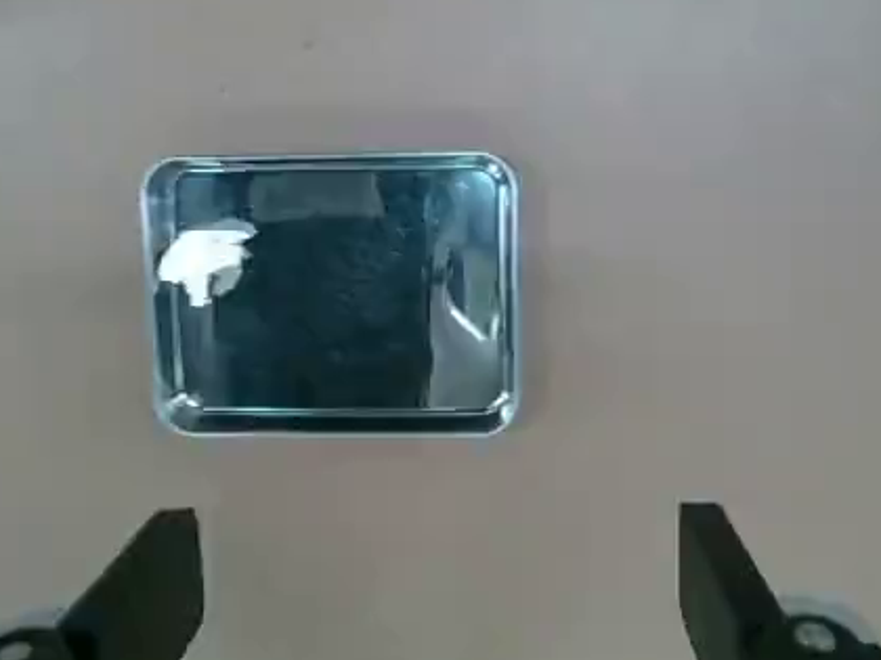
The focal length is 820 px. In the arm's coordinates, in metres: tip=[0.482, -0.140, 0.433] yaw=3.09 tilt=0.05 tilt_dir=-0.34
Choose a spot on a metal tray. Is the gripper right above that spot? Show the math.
Metal tray: pixel (332, 294)
Going straight down, the gripper lands at: (509, 241)
Gap right in the image ~ -0.129 m
Gap up in the image ~ -0.039 m
Image right, in the arm's axes = (cos(yaw), sin(yaw)) = (cos(3.09), sin(3.09)) = (-0.999, 0.052)
Image up, in the arm's axes = (-sin(yaw), cos(yaw)) = (-0.052, -0.999)
Move = gap right * image right + gap up * image up = -0.129 * (-0.999, 0.052) + (-0.039) * (-0.052, -0.999) = (0.131, 0.032) m
Target = tip + move = (0.482, -0.140) + (0.131, 0.032) = (0.613, -0.108) m
Length of the move = sqrt(0.131**2 + 0.032**2) = 0.135 m
Lined up (within 0.02 m)? 0.135 >= 0.02, so no
